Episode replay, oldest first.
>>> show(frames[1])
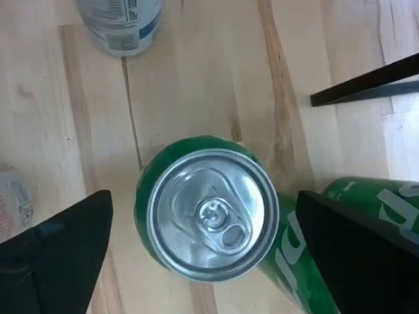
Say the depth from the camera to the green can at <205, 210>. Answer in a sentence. Seen from the camera, the green can at <205, 210> lies at a depth of 4.5 inches.
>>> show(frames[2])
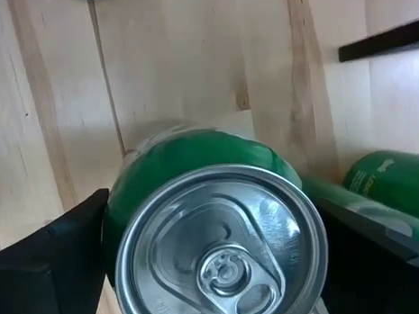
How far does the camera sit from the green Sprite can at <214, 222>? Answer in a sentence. The camera is separated from the green Sprite can at <214, 222> by 2.9 inches.
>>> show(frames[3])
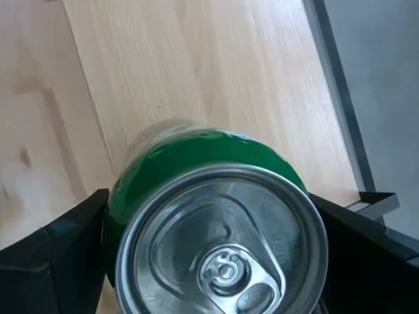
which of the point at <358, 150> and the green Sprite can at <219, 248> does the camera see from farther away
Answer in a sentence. Of the pair the point at <358, 150> and the green Sprite can at <219, 248>, the one farther out is the point at <358, 150>.
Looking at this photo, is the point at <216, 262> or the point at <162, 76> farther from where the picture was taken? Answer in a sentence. Comparing the point at <162, 76> and the point at <216, 262>, the more distant object is the point at <162, 76>.
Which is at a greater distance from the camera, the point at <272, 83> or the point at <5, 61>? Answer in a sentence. Comparing the point at <5, 61> and the point at <272, 83>, the more distant object is the point at <5, 61>.
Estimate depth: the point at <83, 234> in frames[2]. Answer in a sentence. The camera sees the point at <83, 234> in frames[2] at a depth of 2.8 inches.
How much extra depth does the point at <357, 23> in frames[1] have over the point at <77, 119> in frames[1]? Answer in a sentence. Compared with the point at <77, 119> in frames[1], the point at <357, 23> in frames[1] is farther from the lens by 1.9 inches.
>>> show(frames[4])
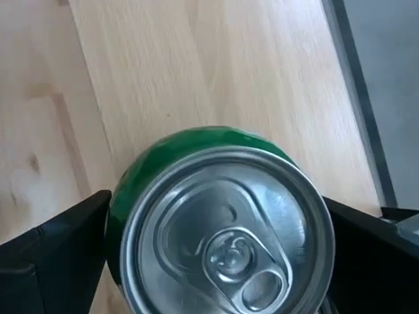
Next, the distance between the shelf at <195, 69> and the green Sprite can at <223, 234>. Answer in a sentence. Taking depth into account, the shelf at <195, 69> and the green Sprite can at <223, 234> are 6.2 inches apart.
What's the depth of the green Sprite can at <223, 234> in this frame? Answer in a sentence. By my estimate, the green Sprite can at <223, 234> is 2.9 inches from the camera.
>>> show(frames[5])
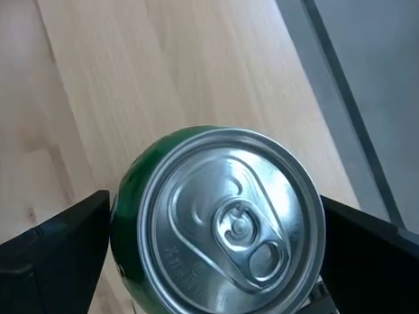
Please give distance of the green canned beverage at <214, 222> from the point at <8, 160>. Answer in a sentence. Measured in 3D, the distance from the green canned beverage at <214, 222> to the point at <8, 160> is 12.3 inches.
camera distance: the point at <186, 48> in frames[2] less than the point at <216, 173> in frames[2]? No
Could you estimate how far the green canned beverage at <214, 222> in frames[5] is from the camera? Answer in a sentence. The distance from the camera to the green canned beverage at <214, 222> in frames[5] is 3.0 inches.
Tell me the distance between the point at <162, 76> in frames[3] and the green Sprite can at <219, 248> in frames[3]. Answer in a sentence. The actual distance between the point at <162, 76> in frames[3] and the green Sprite can at <219, 248> in frames[3] is close to 6.5 inches.
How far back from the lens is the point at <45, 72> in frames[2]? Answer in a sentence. The picture puts the point at <45, 72> in frames[2] at a depth of 6.4 inches.
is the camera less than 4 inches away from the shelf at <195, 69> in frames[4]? No
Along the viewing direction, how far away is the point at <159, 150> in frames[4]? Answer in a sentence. The scene depth at the point at <159, 150> in frames[4] is 3.3 inches.
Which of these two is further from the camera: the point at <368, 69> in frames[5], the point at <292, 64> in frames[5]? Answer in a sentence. Comparing the point at <292, 64> in frames[5] and the point at <368, 69> in frames[5], the more distant object is the point at <368, 69> in frames[5].
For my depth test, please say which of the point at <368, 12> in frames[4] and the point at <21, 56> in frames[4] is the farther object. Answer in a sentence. Measured from the camera, the farther of the point at <368, 12> in frames[4] and the point at <21, 56> in frames[4] is the point at <368, 12> in frames[4].
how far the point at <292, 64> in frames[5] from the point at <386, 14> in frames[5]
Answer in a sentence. A string stretched from the point at <292, 64> in frames[5] to the point at <386, 14> in frames[5] would measure 77.8 inches.
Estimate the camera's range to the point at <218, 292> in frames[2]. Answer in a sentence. Looking through the camera, the point at <218, 292> in frames[2] is about 2.9 inches away.
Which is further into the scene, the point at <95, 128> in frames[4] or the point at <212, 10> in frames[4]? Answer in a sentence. Checking the point at <95, 128> in frames[4] against the point at <212, 10> in frames[4], the farther from the camera turns out to be the point at <95, 128> in frames[4].
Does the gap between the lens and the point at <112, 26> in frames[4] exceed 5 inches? Yes
